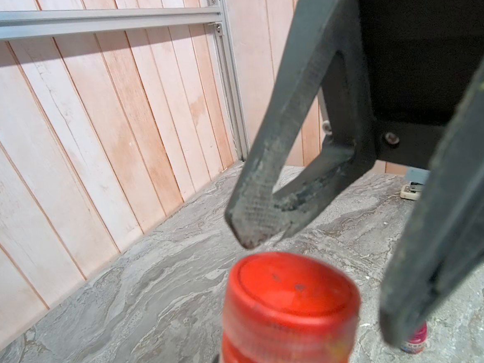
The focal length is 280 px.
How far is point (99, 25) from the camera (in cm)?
45.3
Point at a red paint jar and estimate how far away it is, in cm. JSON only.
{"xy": [291, 304], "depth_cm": 5.9}
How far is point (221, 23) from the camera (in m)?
0.696
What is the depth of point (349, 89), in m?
0.098
